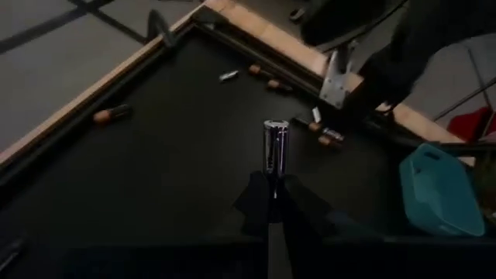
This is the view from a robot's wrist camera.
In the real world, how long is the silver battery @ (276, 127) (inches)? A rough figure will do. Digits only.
1
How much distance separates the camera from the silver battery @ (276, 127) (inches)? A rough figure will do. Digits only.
4
